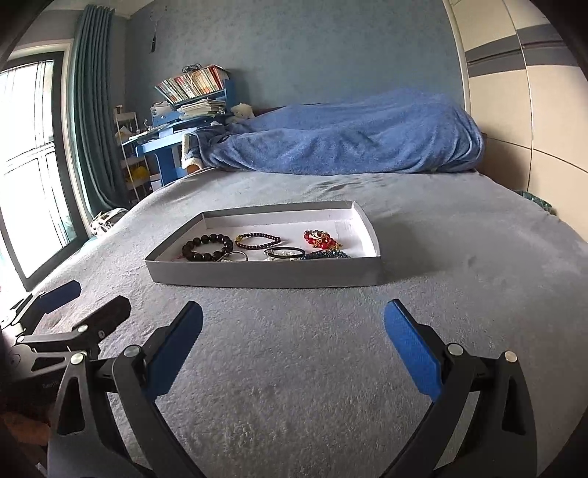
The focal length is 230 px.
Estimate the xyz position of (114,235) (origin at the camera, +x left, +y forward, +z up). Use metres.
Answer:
(0.445, 0.443, 0.016)

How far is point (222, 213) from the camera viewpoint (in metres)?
0.416

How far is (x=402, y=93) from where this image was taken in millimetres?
904

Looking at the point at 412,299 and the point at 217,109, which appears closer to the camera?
the point at 412,299

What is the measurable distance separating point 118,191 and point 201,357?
2.188 metres

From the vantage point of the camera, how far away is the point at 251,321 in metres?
0.205

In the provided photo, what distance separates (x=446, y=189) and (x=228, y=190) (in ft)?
2.192

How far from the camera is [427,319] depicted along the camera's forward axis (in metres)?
0.176

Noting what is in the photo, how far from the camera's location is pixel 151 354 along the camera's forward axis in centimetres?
6.4

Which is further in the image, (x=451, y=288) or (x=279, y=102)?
(x=279, y=102)

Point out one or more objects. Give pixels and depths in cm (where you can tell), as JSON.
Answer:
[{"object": "black band", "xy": [285, 252]}, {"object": "thin dark bead bracelet", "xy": [258, 241]}, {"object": "shallow grey box", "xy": [265, 274], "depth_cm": 23.7}, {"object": "crumpled blue blanket", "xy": [346, 136], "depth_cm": 83.8}, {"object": "black bead bracelet", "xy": [208, 247]}, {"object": "silver ring", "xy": [235, 256]}]

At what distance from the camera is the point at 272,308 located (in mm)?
219

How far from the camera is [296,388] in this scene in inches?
5.50

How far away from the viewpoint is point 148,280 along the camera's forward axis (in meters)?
0.281

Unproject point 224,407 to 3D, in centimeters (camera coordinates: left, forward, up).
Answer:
(4.8, 12.5, -12.0)

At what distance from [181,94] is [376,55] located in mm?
1546

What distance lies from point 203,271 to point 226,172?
2.820 feet

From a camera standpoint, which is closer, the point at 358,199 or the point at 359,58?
the point at 358,199
